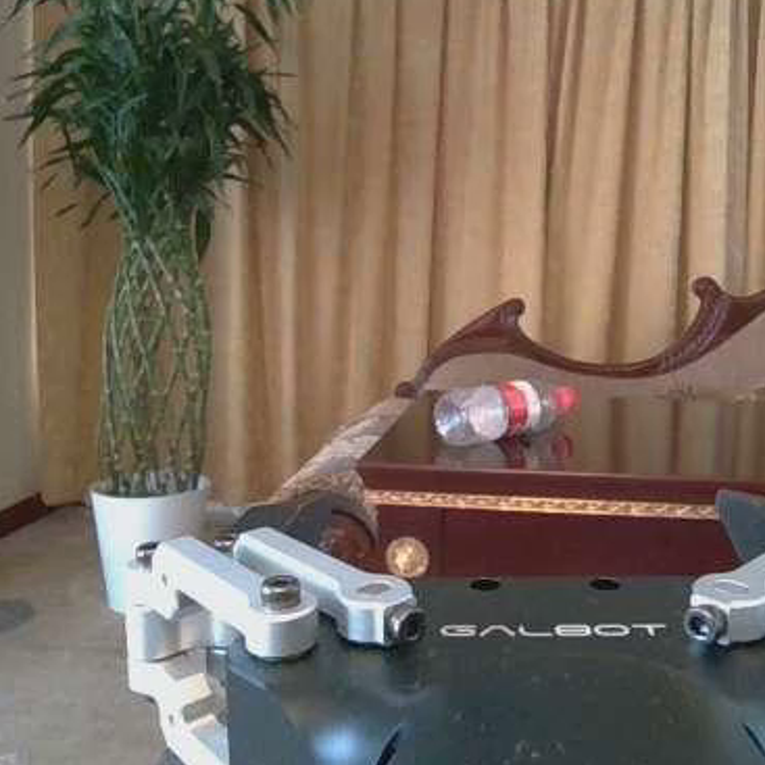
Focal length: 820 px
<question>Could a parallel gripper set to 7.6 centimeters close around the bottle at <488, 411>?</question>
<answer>Yes</answer>
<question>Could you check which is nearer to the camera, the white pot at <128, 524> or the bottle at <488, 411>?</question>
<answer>The bottle</answer>
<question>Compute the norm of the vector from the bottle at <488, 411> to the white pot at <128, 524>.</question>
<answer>171.8 centimeters</answer>
